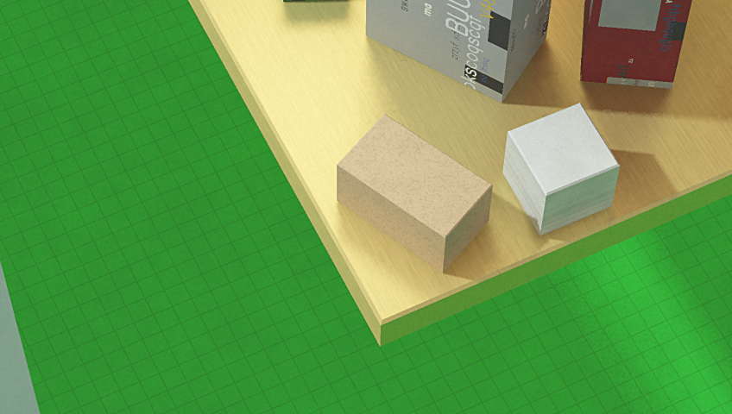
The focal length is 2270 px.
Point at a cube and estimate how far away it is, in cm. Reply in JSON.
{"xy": [560, 168], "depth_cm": 127.6}
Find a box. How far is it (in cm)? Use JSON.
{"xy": [413, 192], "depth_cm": 127.4}
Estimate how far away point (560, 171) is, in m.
1.276
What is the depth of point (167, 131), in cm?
230.4
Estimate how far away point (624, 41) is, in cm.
132.4
